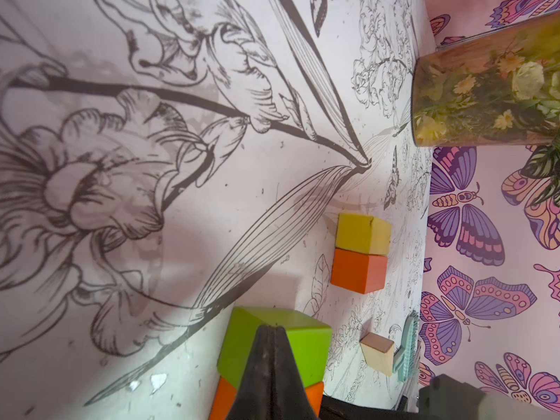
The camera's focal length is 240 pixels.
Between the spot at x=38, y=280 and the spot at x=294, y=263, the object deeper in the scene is the spot at x=294, y=263.
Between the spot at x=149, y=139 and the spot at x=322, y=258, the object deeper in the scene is the spot at x=322, y=258.
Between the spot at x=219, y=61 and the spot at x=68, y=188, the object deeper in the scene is the spot at x=219, y=61.
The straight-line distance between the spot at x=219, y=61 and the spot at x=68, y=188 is 0.076 m.
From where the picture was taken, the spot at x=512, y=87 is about 0.321 m away.
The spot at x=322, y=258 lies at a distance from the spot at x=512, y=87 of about 0.357 m.
